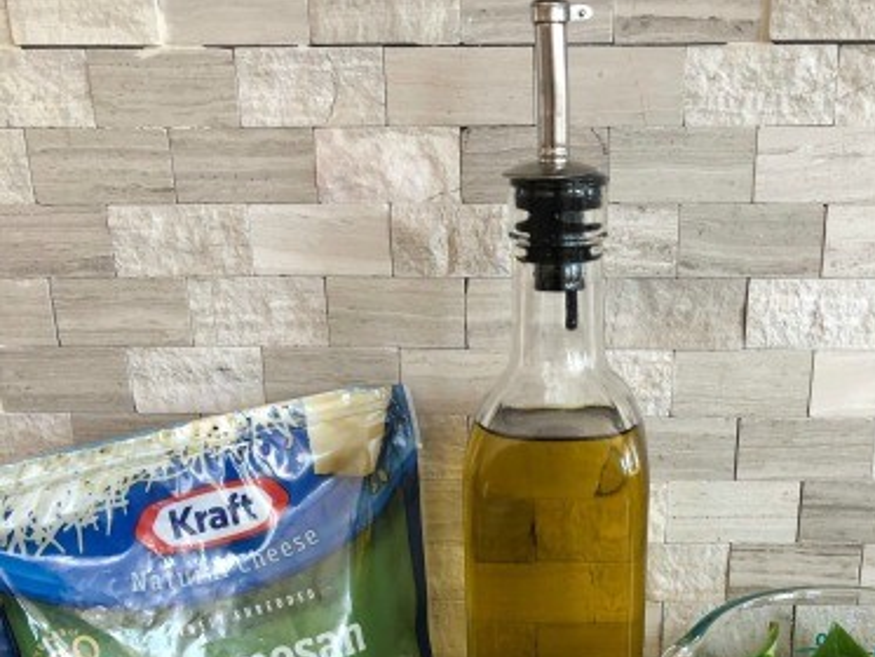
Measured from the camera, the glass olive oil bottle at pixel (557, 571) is 62.0 cm away.
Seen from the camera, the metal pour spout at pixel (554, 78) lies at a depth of 57.6 cm.
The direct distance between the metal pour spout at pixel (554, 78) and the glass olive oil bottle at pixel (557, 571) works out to 15.7 cm.
